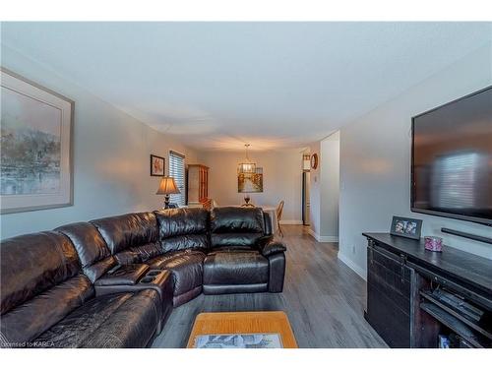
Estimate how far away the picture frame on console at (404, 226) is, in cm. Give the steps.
Endpoints: (390, 225), (421, 230)
Actual size ≈ 28.8 cm
Size in the image = sqrt((421 - 390)^2 + (230 - 225)^2) = 31 px
Focal length ≈ 230 px
Depth = focal length * actual size / size in the image = 230 * 28.8 / 31 = 213.7 cm
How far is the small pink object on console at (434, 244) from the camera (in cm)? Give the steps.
Endpoints: (424, 244), (442, 244)
Actual size ≈ 14.2 cm
Size in the image = 442 - 424 = 18 px
Depth = focal length * actual size / size in the image = 230 * 14.2 / 18 = 181.4 cm
